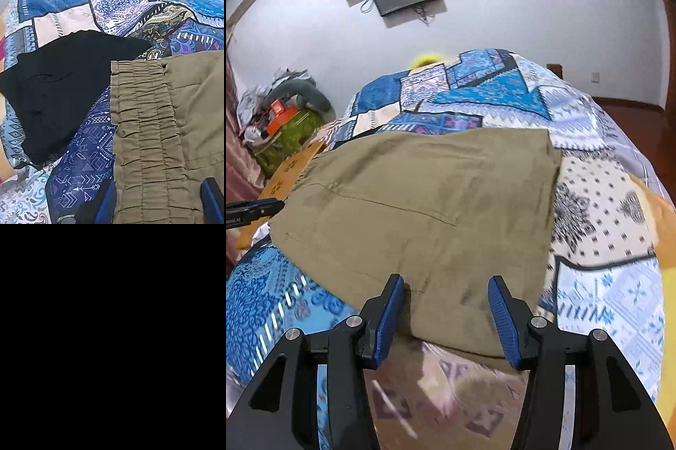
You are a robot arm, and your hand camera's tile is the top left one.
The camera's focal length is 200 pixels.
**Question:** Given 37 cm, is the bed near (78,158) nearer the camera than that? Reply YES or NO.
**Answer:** YES

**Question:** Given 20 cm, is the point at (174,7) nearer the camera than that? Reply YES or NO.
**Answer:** NO

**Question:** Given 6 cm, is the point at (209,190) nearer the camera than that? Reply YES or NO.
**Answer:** NO

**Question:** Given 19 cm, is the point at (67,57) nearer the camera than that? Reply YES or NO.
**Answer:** NO

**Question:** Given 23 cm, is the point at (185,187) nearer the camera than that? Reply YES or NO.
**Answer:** YES

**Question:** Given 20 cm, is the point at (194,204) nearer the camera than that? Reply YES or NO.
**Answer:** YES

